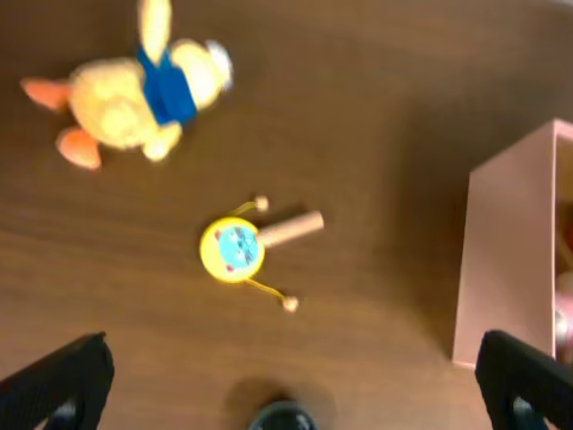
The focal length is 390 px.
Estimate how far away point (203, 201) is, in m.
0.326
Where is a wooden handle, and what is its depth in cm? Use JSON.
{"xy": [300, 226], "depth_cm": 32.3}
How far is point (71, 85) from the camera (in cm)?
30.3
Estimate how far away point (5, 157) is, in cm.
30.5
